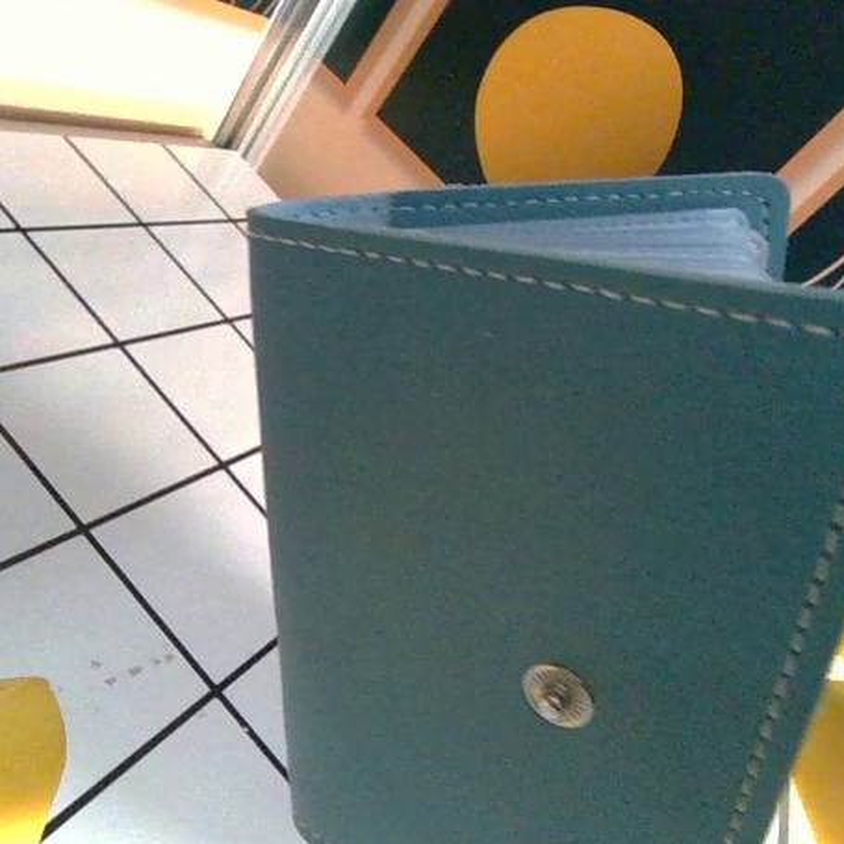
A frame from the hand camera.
* **jaw tip to the teal leather card holder @ (583,486) distance (mm):** 38
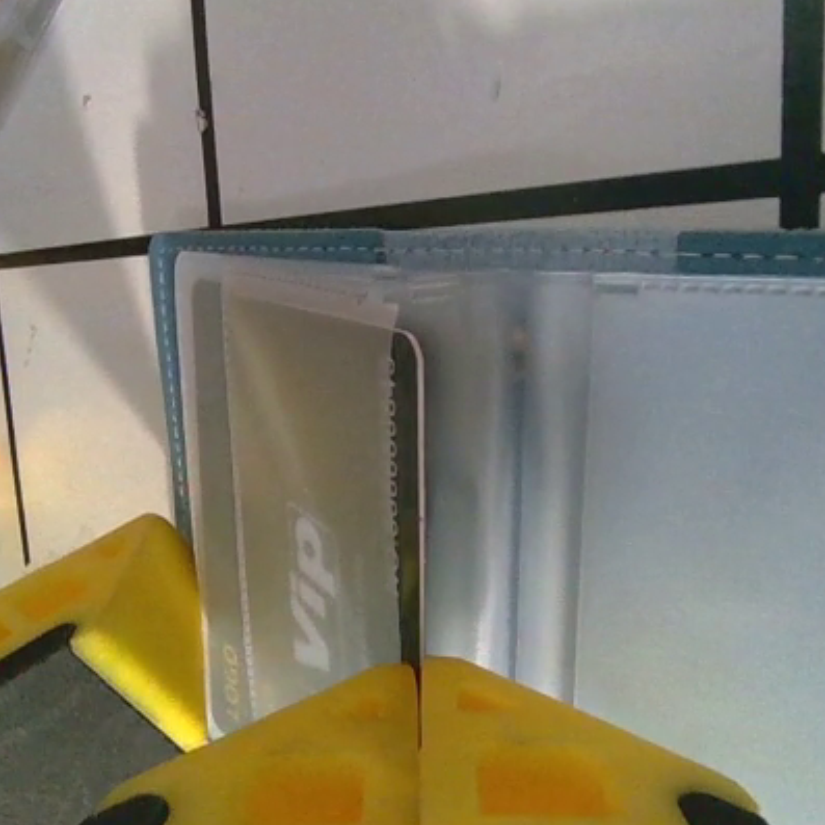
* **jaw tip to the card holder @ (742,512) distance (mm):** 42
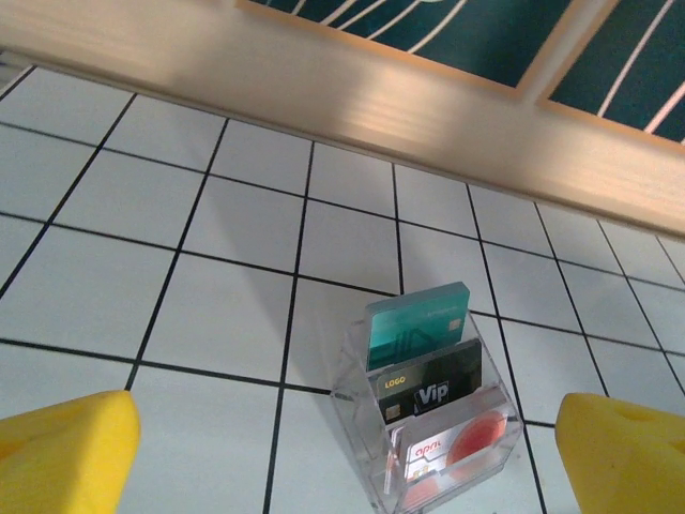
* **jaw tip to the teal credit card @ (412,326) distance (mm):** 203
